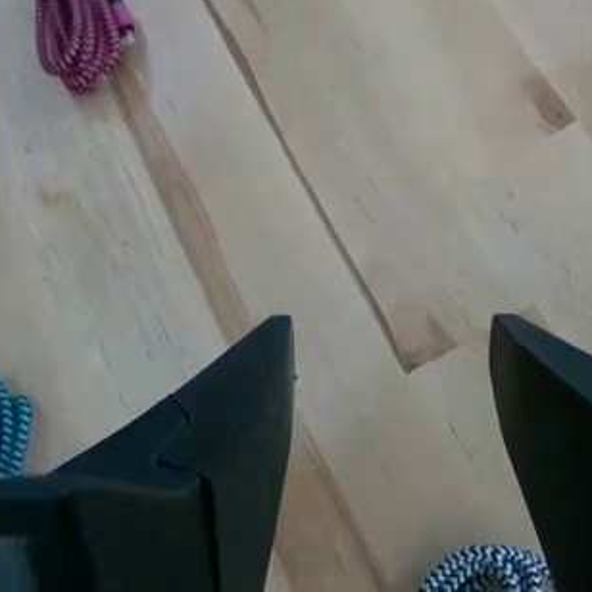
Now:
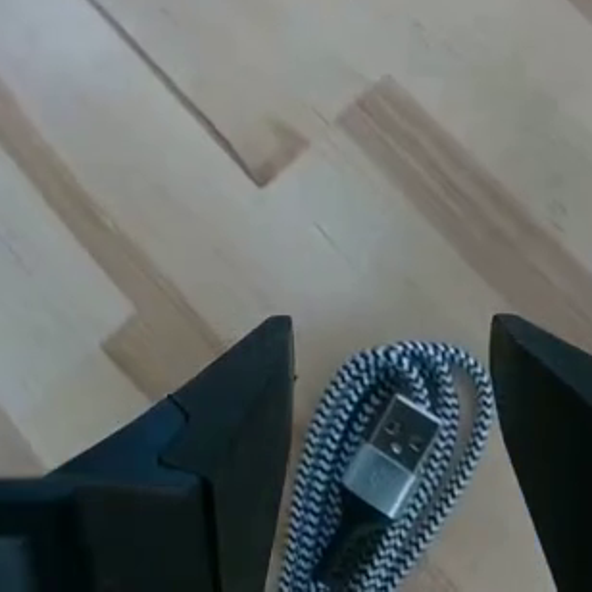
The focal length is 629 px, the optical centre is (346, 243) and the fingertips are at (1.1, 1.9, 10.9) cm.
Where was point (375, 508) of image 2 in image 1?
out of view
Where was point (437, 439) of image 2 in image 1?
out of view
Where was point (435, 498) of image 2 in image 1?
out of view
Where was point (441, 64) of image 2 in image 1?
[579, 307]
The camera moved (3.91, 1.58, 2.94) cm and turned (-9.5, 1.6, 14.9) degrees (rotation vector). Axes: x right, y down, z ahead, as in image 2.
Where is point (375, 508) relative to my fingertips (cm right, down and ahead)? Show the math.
Same point in image 1: out of view, so can't triangulate
Depth ~ 13.7 cm
Right of the camera = (x - centre x) * depth / focal length = (375 - 346) * 13.7 / 629 = 0.6 cm
Down from the camera = (y - centre y) * depth / focal length = (508 - 243) * 13.7 / 629 = 5.8 cm
From the fingertips = (right, down, depth) - fingertips = (0.6, 5.8, 13.7) - (1.1, 1.9, 10.9) = (-0.5, 3.9, 2.8) cm
Would closing now pinch that exact spot? no
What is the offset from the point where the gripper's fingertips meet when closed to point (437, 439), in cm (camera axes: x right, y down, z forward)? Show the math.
Same point in image 1: out of view, so can't triangulate
Depth ~ 14.0 cm
Right of the camera = (x - centre x) * depth / focal length = (437 - 346) * 14.0 / 629 = 2.0 cm
Down from the camera = (y - centre y) * depth / focal length = (439 - 243) * 14.0 / 629 = 4.4 cm
From the fingertips = (right, down, depth) - fingertips = (2.0, 4.4, 14.0) - (1.1, 1.9, 10.9) = (0.9, 2.5, 3.1) cm
Would closing now pinch that exact spot? no
